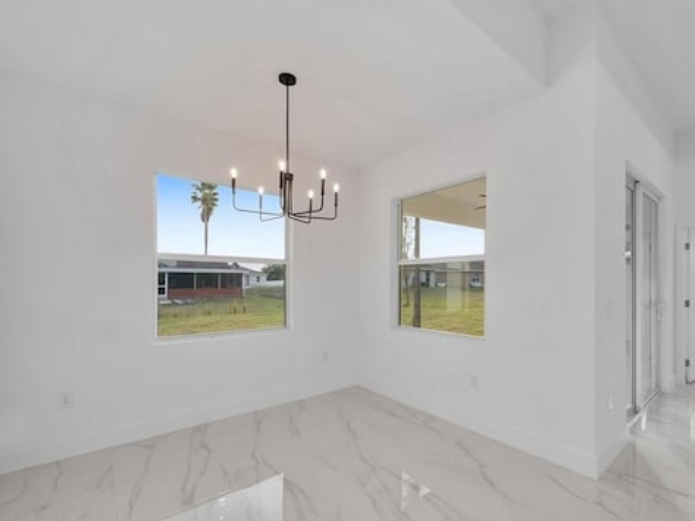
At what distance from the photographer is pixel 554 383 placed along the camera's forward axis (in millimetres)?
2333

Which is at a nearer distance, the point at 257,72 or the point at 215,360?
the point at 257,72

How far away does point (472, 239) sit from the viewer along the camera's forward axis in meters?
3.20

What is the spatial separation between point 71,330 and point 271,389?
170 centimetres

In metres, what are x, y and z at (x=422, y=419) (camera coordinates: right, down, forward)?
(0.71, 1.47, 3.19)

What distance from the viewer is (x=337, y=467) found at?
2.42 meters

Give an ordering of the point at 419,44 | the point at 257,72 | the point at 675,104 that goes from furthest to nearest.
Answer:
the point at 675,104 → the point at 257,72 → the point at 419,44

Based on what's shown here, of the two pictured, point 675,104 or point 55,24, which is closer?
point 55,24

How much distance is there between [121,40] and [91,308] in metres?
1.87

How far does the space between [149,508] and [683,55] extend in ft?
16.1

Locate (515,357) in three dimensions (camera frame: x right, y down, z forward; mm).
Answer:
(1322, 759, 2619)

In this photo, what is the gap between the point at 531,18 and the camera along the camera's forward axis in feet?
7.51

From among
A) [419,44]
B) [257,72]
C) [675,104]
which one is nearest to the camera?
[419,44]

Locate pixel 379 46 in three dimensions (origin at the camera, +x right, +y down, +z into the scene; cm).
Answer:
(22, -128, 217)

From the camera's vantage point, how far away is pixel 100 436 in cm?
291

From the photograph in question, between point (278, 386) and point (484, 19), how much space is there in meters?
3.54

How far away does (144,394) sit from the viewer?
3128 millimetres

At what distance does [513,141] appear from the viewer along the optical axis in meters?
2.71

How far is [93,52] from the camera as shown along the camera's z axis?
8.14 ft

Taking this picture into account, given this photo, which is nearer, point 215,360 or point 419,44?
point 419,44

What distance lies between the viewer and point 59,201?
2.90 m

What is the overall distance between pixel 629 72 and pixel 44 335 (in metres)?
4.87

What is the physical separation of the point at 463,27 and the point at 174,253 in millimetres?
2869
